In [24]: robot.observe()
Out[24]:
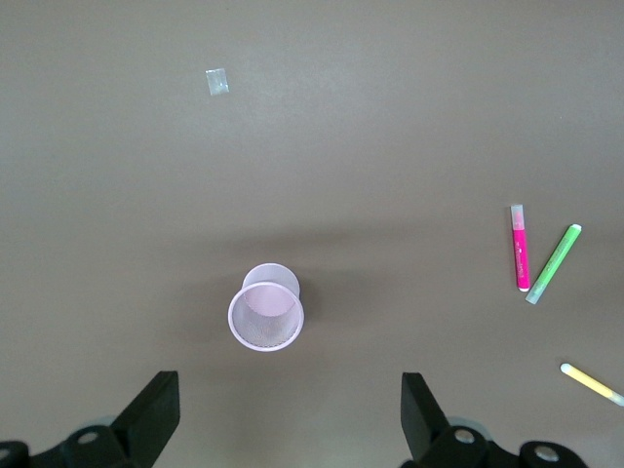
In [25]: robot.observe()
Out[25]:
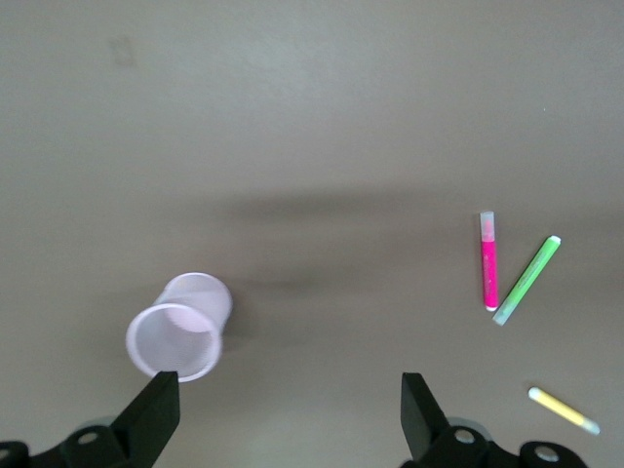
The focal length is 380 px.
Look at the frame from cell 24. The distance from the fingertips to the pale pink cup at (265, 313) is 38cm.
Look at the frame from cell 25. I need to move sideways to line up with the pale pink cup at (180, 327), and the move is 16cm left.
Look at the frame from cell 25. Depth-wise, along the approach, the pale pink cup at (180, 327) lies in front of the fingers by 30cm.
